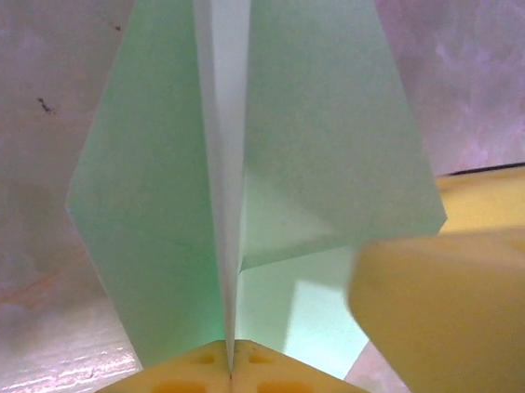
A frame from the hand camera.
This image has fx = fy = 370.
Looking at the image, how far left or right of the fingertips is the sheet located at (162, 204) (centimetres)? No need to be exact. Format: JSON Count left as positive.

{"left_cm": 2}

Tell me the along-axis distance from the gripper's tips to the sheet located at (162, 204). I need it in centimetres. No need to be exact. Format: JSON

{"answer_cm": 3}

